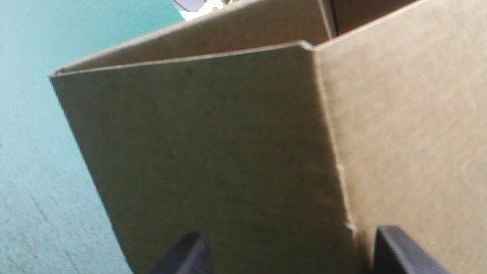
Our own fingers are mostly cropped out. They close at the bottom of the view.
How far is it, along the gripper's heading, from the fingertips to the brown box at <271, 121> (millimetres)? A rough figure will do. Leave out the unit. 8
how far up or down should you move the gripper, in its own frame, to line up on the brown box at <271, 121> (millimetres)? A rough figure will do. up: 34
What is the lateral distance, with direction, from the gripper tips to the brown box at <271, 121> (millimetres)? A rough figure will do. left: 5
